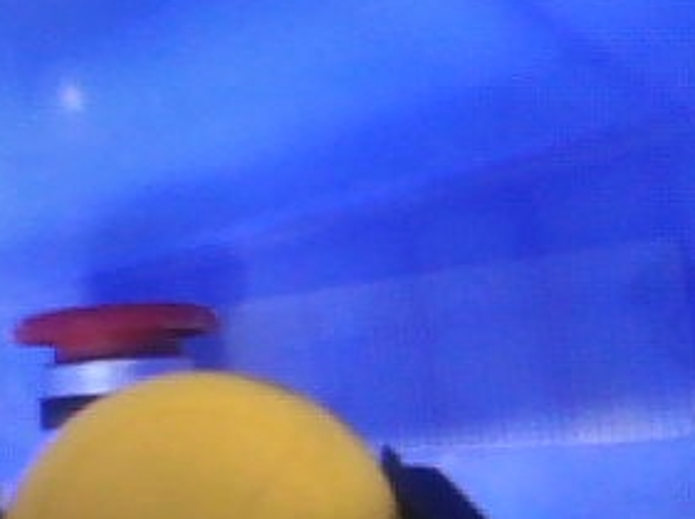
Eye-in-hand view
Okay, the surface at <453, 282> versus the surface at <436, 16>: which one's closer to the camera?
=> The surface at <436, 16>.
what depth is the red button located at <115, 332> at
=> 208 millimeters.
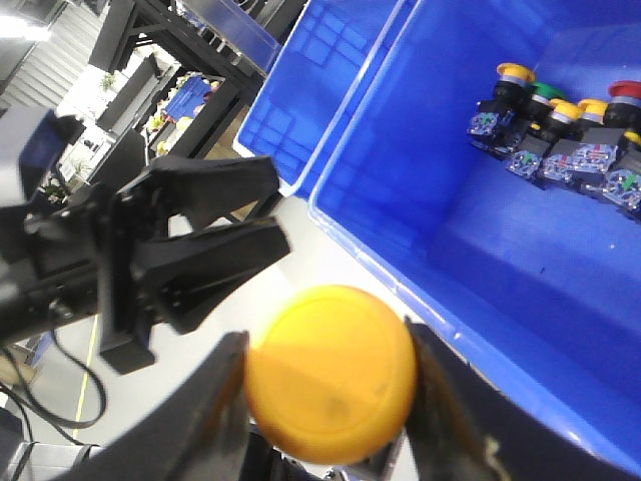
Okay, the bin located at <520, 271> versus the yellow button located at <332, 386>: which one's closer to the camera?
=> The yellow button.
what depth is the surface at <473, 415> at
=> 76 millimeters.
